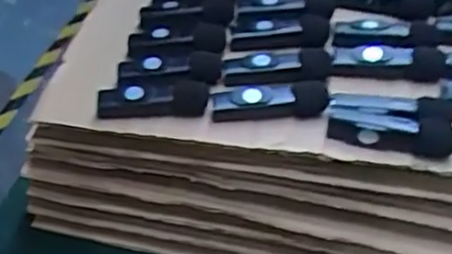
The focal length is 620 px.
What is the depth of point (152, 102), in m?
0.353
